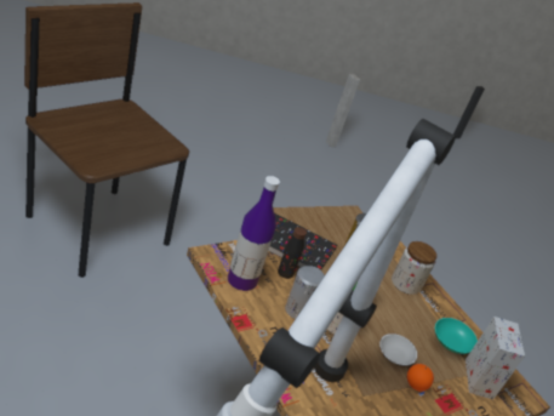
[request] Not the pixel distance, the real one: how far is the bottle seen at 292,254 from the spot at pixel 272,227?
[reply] 0.15 m.
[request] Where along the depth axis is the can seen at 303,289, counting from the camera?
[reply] 1.42 m.
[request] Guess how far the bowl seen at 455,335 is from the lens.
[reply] 1.56 m.
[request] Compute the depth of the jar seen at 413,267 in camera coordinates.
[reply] 1.59 m.
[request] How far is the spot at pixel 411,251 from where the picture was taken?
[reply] 1.59 m.
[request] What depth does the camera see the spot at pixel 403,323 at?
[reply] 1.55 m.
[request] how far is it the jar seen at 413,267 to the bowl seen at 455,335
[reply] 0.20 m.
